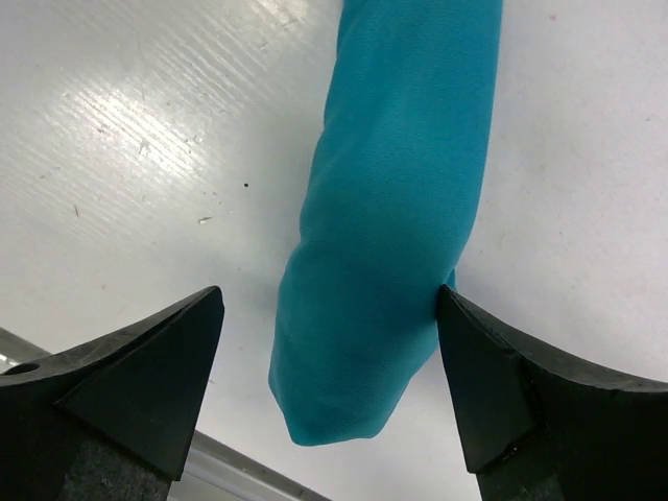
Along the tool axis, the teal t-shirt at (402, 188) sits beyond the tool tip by 1.8 centimeters.
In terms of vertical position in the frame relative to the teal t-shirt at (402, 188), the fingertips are further down.
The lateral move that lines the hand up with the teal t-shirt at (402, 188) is 2.4 centimeters to the right.
